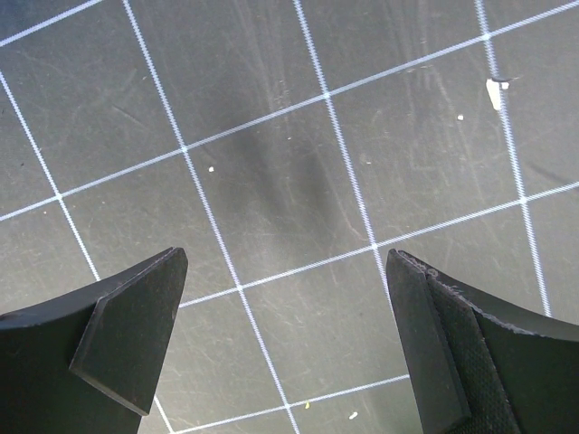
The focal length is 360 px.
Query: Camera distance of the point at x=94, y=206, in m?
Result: Roughly 0.261 m.
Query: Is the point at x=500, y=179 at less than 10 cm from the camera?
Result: Nope.
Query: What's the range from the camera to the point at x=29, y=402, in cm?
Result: Roughly 6.6 cm from the viewpoint.
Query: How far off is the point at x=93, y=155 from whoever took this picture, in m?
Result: About 0.252 m.
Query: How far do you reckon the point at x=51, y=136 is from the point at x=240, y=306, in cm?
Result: My estimate is 18.4 cm.
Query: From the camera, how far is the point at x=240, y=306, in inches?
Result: Estimated at 10.6 in.
